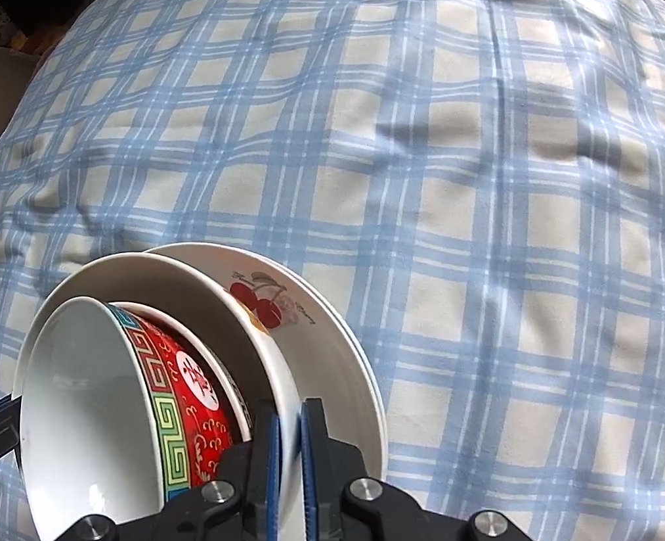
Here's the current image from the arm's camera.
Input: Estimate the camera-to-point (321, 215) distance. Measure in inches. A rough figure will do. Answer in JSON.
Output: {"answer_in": 8}
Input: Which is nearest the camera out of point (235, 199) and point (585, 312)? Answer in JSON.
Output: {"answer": "point (585, 312)"}
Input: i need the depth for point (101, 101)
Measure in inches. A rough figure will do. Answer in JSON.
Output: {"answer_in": 11}
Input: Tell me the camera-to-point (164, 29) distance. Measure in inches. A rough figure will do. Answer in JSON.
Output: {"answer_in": 12}
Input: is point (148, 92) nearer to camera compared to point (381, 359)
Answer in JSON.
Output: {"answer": false}
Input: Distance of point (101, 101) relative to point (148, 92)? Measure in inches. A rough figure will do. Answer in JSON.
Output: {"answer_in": 2}
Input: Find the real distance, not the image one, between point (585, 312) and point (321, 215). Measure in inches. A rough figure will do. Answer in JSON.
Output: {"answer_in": 6}
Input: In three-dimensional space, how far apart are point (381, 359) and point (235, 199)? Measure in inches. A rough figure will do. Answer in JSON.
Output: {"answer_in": 5}
